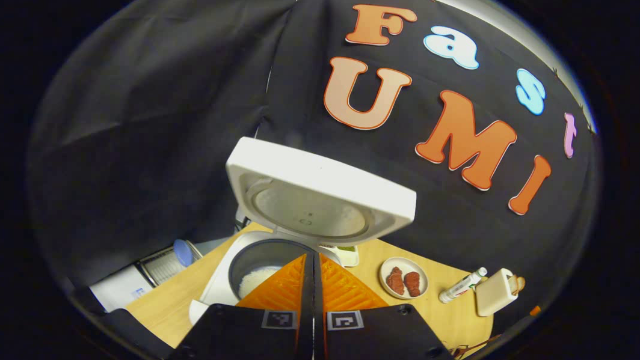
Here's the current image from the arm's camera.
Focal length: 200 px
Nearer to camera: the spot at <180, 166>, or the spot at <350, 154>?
spot at <180, 166>
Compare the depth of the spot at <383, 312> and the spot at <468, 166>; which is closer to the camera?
spot at <383, 312>
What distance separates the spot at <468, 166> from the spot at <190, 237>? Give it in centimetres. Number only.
143.7
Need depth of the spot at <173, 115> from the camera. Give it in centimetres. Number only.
45.5
